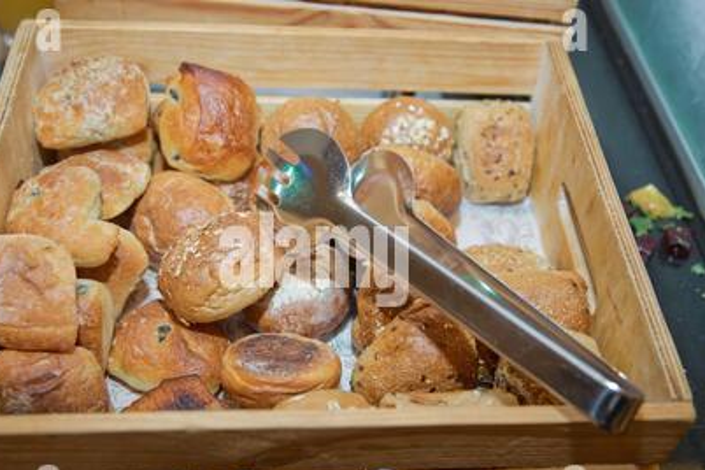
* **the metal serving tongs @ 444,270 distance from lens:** 694 millimeters.
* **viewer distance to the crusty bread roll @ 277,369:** 734 millimeters.
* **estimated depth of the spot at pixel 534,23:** 951 millimeters.
